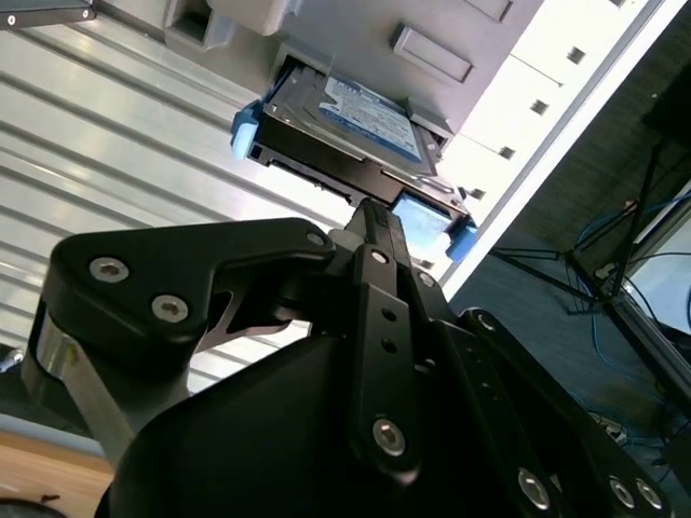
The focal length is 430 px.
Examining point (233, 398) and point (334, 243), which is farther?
point (334, 243)

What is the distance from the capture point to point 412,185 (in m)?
0.190

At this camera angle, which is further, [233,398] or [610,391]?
[610,391]

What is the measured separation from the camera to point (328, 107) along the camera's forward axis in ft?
0.710

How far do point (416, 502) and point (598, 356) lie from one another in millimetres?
1806

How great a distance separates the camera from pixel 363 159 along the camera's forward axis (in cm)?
18.4

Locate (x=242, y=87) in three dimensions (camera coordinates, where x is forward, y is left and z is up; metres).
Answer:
(0.315, 0.075, 0.125)

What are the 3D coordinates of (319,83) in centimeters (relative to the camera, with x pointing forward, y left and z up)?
(24.5, 1.4, 9.9)

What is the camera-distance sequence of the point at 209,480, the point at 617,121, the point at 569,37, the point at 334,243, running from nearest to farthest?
the point at 209,480 < the point at 334,243 < the point at 569,37 < the point at 617,121

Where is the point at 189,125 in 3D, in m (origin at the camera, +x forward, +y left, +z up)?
(0.331, 0.120, 0.102)

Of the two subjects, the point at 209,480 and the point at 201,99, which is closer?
the point at 209,480

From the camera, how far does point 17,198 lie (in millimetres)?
366

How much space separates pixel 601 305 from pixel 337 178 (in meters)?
1.044

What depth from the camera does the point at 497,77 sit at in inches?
12.08

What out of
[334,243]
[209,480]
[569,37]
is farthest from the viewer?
[569,37]

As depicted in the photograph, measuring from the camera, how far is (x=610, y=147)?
1147mm

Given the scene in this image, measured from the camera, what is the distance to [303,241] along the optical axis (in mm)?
112

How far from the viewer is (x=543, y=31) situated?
0.953 ft

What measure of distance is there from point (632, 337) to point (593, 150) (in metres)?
0.503

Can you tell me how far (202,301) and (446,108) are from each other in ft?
0.919

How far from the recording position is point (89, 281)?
2.78 inches

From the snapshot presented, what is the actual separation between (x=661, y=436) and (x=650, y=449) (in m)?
0.095
